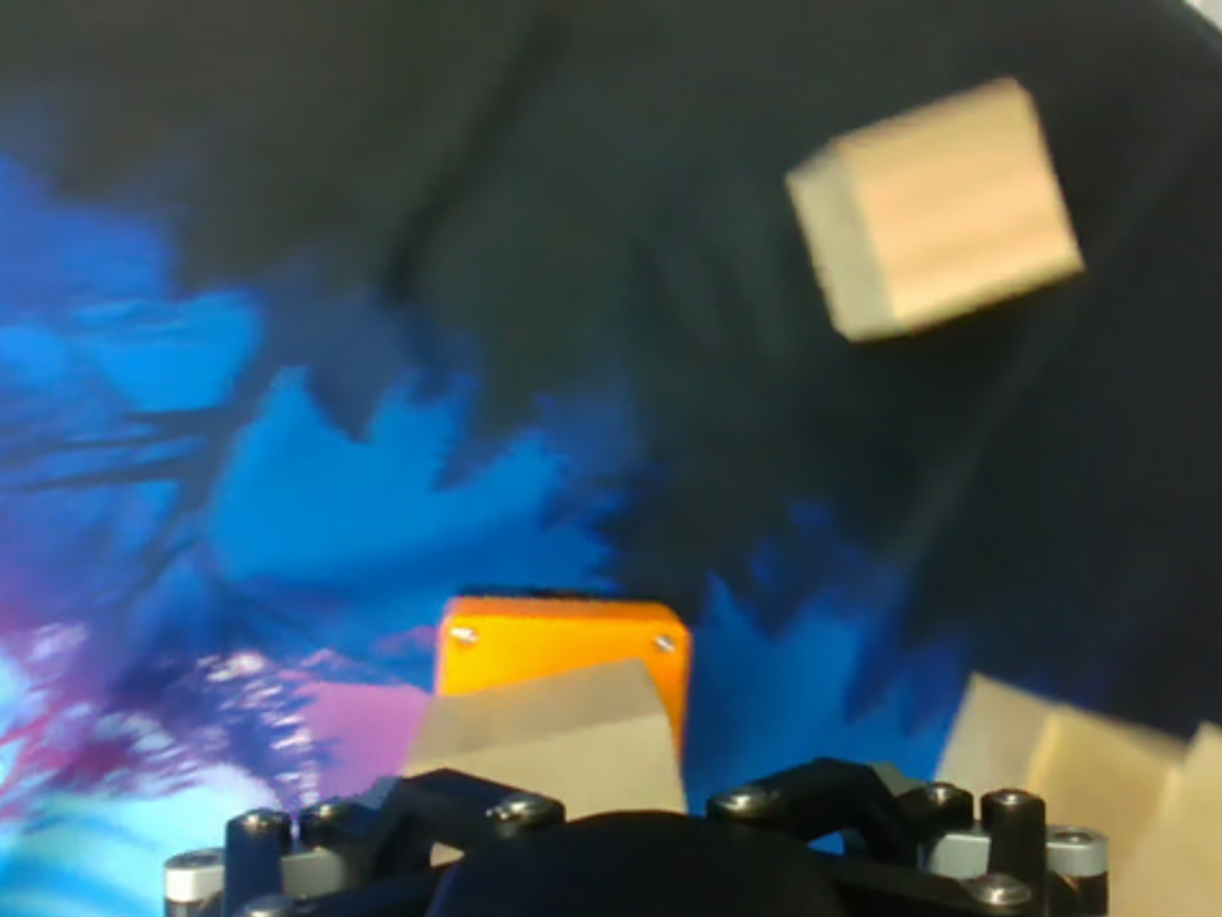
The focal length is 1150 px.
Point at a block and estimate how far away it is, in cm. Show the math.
Location: (931, 201)
Edges: (812, 256), (1054, 172)
Size in pixels = sqrt((1054 - 812)^2 + (256 - 172)^2) = 256 px
Actual size: about 8.2 cm
Distance = focal length * actual size / size in pixels = 1150 * 8.2 / 256 = 36.8 cm
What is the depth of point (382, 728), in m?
0.396
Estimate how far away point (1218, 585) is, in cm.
43.8
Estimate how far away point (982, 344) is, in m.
0.421
